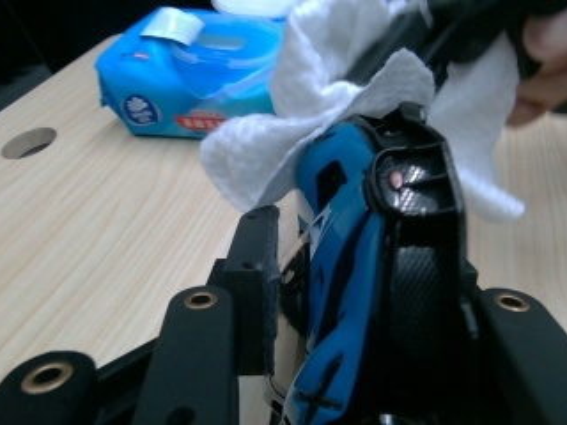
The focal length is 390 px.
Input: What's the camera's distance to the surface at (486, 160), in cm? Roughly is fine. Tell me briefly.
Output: The surface at (486, 160) lies at roughly 13cm from the camera.
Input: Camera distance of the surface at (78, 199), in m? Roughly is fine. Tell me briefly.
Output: The surface at (78, 199) lies at roughly 0.30m from the camera.
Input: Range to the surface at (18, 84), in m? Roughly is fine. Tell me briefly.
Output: The surface at (18, 84) is at a depth of 1.96m.
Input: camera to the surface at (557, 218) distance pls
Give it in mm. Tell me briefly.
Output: From where the picture was taken, the surface at (557, 218) is about 228mm away.
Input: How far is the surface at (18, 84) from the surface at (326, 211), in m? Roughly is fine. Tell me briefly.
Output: A string stretched from the surface at (18, 84) to the surface at (326, 211) would measure 2.39m.
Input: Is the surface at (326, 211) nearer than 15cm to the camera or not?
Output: yep
